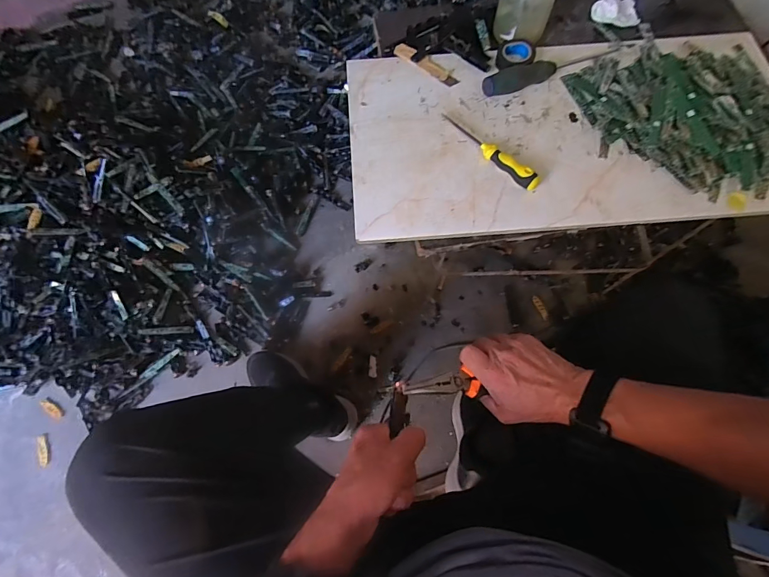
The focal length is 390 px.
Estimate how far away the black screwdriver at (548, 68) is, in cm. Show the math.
Edge pixels: (483, 94), (631, 45)
Actual size across the line of sight ≈ 22.4 cm
Size in pixels = sqrt((631 - 483)^2 + (94 - 45)^2) = 156 px
Distance from the camera = focal length * actual size / size in pixels = 390 * 22.4 / 156 = 56.0 cm
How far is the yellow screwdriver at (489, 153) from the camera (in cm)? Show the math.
Edge pixels: (443, 116), (540, 179)
Actual size across the line of sight ≈ 14.9 cm
Size in pixels = sqrt((540 - 443)^2 + (179 - 116)^2) = 116 px
Distance from the camera = focal length * actual size / size in pixels = 390 * 14.9 / 116 = 50.1 cm
